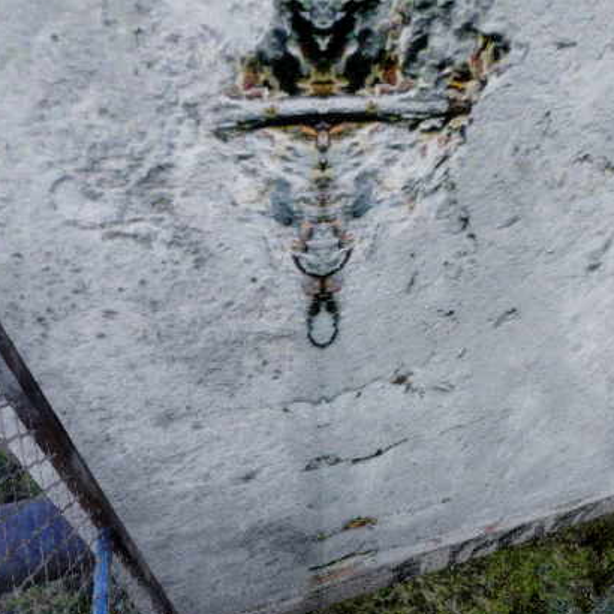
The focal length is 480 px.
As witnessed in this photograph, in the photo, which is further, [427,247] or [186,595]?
[186,595]

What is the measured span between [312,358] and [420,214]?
27.9 inches

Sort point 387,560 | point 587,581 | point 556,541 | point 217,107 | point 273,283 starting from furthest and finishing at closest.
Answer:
point 556,541, point 587,581, point 387,560, point 273,283, point 217,107

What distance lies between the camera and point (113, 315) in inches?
64.3

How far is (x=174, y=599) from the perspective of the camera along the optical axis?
9.85 feet

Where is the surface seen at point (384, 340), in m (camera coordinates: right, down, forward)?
(0.33, 0.15, 2.00)

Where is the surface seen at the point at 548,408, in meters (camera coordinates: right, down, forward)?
(1.47, 0.62, 2.69)

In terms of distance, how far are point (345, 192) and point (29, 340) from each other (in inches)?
43.1

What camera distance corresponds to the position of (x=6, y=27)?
1168 millimetres

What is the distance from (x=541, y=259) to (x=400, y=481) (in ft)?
5.21

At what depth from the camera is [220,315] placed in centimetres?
173

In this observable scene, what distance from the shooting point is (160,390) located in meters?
1.87

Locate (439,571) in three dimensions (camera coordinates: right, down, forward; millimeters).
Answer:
(1214, 2430, 3996)

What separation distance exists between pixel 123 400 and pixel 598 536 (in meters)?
4.44

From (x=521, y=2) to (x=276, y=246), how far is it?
95 cm

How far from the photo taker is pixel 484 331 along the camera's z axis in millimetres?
2115

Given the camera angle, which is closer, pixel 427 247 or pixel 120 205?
pixel 120 205

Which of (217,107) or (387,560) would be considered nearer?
(217,107)

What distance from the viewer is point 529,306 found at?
2083 mm

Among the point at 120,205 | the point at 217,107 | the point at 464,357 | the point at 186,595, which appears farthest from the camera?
the point at 186,595

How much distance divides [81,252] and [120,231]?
0.13 m

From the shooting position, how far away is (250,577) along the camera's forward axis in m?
3.09

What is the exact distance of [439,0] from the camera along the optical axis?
4.25 feet
